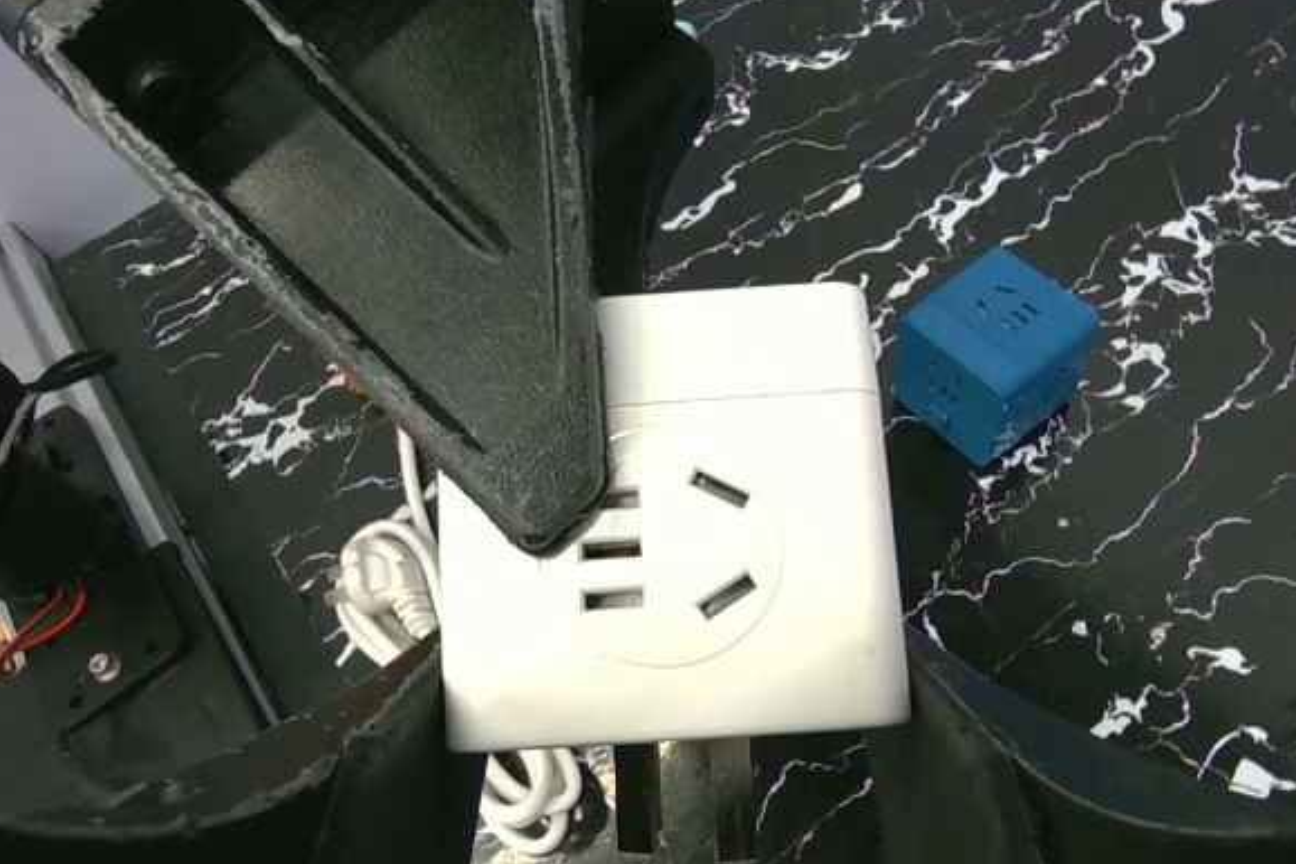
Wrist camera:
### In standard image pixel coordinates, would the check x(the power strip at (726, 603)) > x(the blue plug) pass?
No.

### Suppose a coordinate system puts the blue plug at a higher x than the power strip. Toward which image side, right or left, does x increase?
Right.

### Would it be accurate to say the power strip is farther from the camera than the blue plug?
No.

